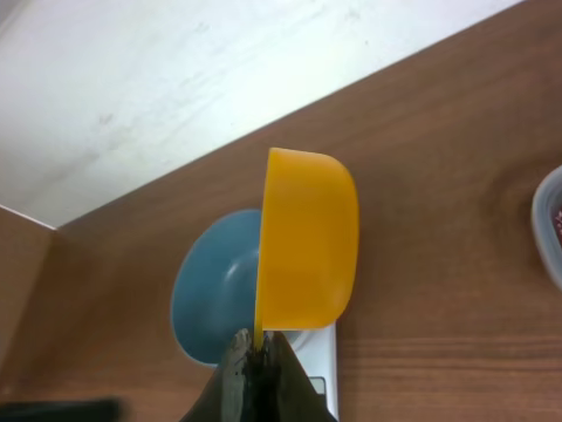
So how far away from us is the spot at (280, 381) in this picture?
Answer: The camera is 6.6cm from the spot at (280, 381).
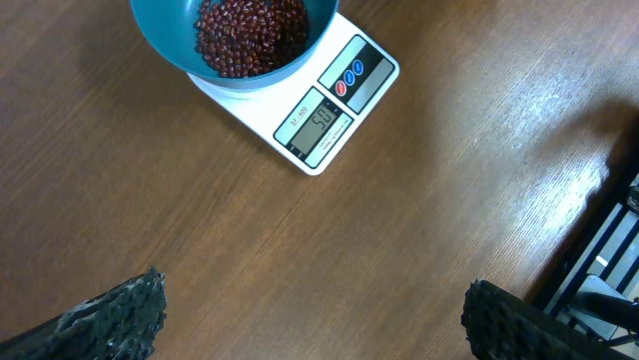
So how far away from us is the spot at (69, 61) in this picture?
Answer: The camera is 35.2cm from the spot at (69, 61).
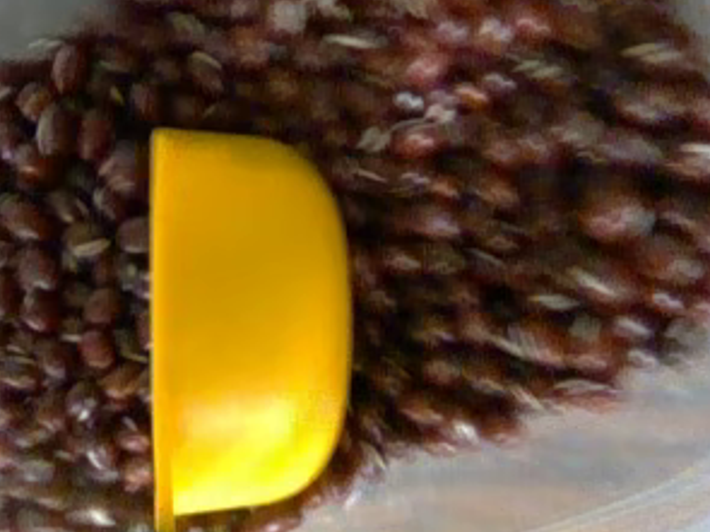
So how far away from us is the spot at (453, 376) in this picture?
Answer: The camera is 12.1cm from the spot at (453, 376).
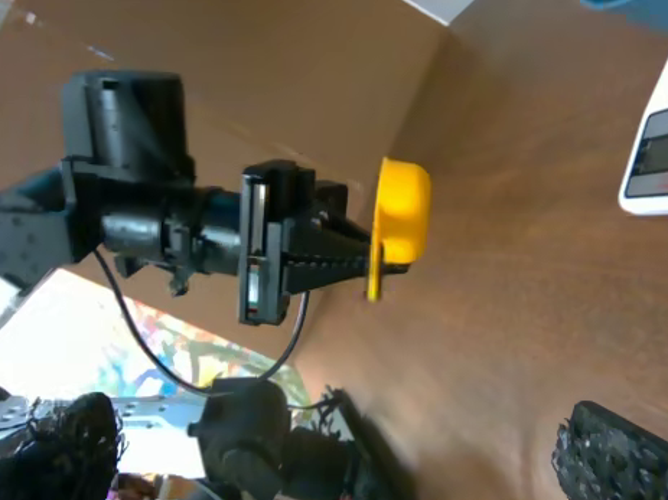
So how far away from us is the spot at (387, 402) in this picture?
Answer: The camera is 49.4cm from the spot at (387, 402).
